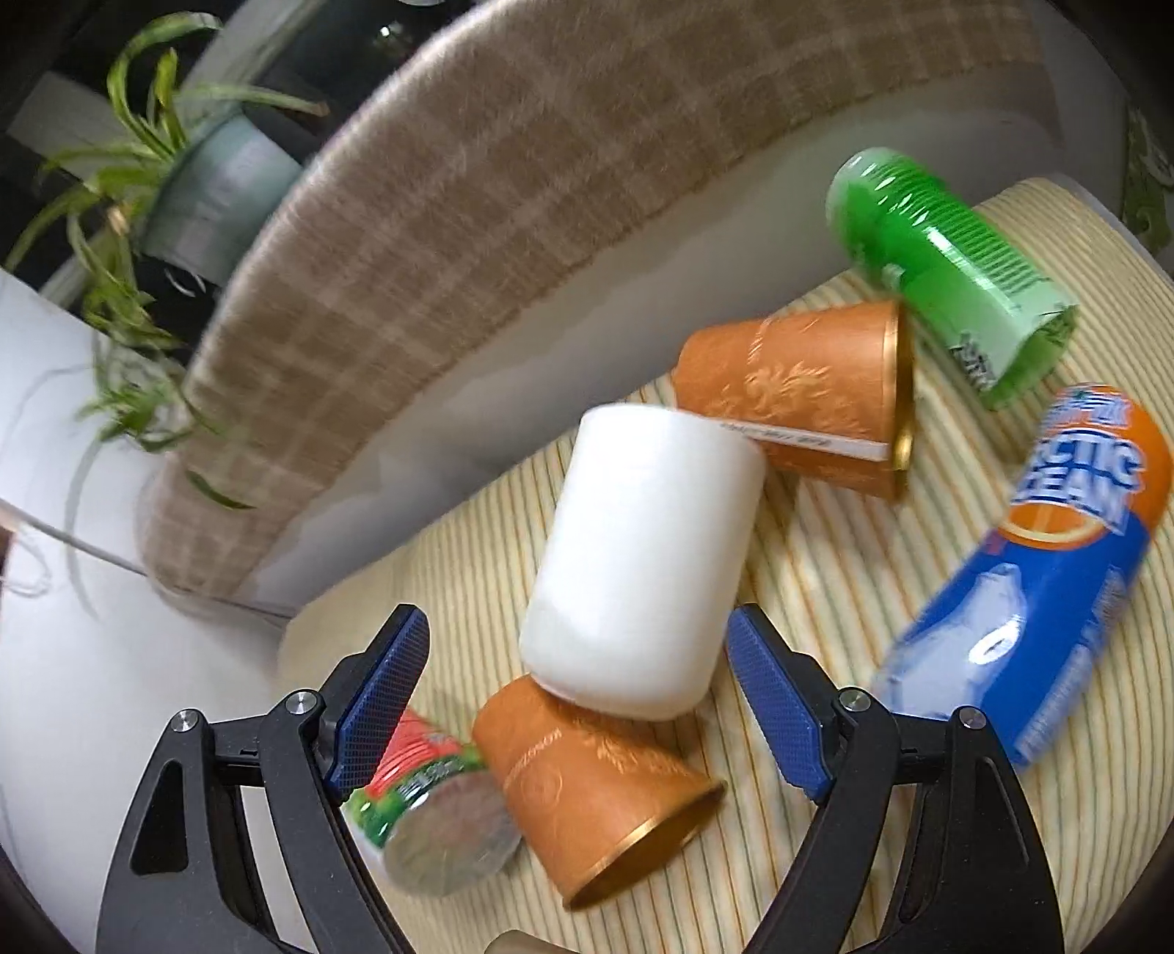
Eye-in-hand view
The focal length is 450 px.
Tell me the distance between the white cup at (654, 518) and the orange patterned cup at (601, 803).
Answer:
4 in or so.
